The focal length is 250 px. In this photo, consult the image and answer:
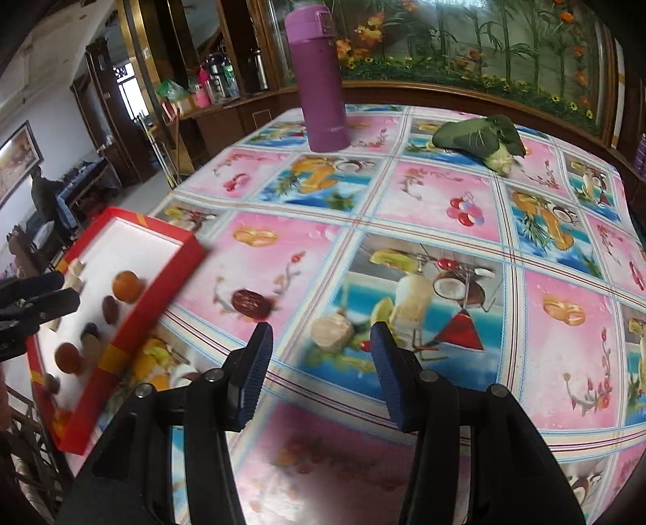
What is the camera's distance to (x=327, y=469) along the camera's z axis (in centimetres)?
10.2

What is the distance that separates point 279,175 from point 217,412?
308 mm

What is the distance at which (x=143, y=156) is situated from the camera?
2.73 meters

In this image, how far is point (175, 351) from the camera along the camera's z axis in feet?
0.54

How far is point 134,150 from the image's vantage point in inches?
100.59

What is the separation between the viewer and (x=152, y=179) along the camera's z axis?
2835mm

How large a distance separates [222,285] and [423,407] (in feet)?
0.60

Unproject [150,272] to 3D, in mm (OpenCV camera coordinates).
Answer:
(-180, 6, 221)

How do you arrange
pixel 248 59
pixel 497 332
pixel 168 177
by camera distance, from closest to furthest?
pixel 497 332 < pixel 248 59 < pixel 168 177

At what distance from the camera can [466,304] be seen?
15.3 cm

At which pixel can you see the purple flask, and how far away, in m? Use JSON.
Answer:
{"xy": [319, 77], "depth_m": 0.259}

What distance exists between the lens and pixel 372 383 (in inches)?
5.22

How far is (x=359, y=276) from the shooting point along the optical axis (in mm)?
186

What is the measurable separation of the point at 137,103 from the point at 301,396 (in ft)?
16.04

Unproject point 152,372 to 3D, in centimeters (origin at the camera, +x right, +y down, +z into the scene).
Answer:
(-13.6, 8.5, 15.4)

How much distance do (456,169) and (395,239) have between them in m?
0.17

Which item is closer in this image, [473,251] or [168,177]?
[473,251]

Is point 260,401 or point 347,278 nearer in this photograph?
point 260,401
